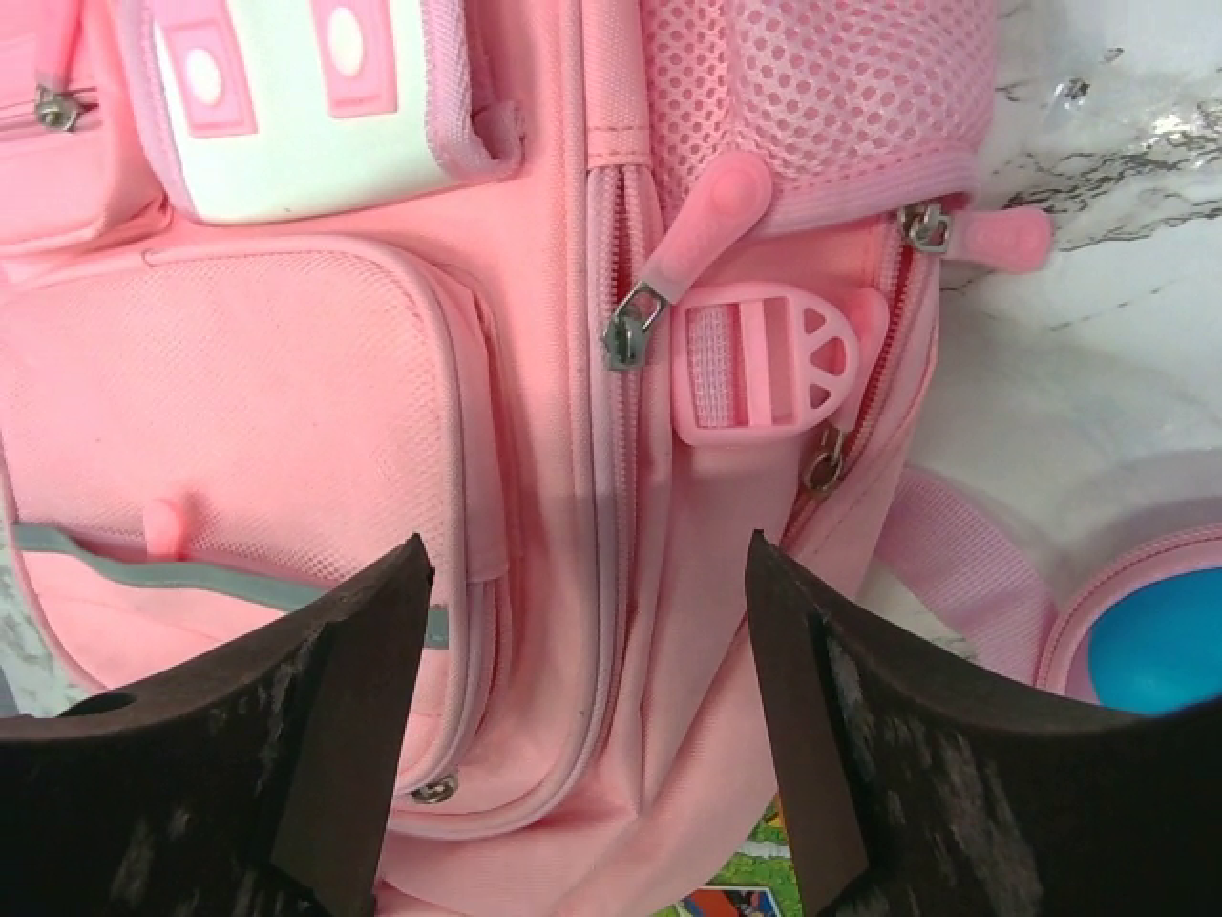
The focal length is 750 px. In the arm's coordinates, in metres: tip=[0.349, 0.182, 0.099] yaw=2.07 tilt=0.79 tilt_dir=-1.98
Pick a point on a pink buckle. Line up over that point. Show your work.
Pink buckle: at (766, 363)
Where the gripper would land: (638, 529)
Error right in the picture ≈ 0.023 m
Error up in the picture ≈ 0.036 m
Picture right, in the arm's axes = (cos(yaw), sin(yaw)) = (cos(2.07), sin(2.07)) = (-0.479, 0.878)
Picture up, in the arm's axes = (-sin(yaw), cos(yaw)) = (-0.878, -0.479)
Move = error right × picture right + error up × picture up = 0.023 × (-0.479, 0.878) + 0.036 × (-0.878, -0.479) = (-0.043, 0.003) m
New position = tip + move = (0.349, 0.182) + (-0.043, 0.003) = (0.306, 0.185) m
Length of the move = √((-0.043)² + 0.003²) = 0.043 m
Lined up already (within 0.02 m)? 0.043 ≥ 0.02, so no
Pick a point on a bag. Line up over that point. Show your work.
Bag: at (621, 354)
Where the gripper would land: (638, 529)
Error right in the picture ≈ -0.002 m
Error up in the picture ≈ 0.039 m
Picture right, in the arm's axes = (cos(yaw), sin(yaw)) = (cos(2.07), sin(2.07)) = (-0.479, 0.878)
Picture up, in the arm's axes = (-sin(yaw), cos(yaw)) = (-0.878, -0.479)
Move = error right × picture right + error up × picture up = -0.002 × (-0.479, 0.878) + 0.039 × (-0.878, -0.479) = (-0.033, -0.020) m
New position = tip + move = (0.349, 0.182) + (-0.033, -0.020) = (0.316, 0.162) m
Length of the move = √((-0.033)² + (-0.020)²) = 0.039 m
Lined up already (within 0.02 m)? 0.039 ≥ 0.02, so no
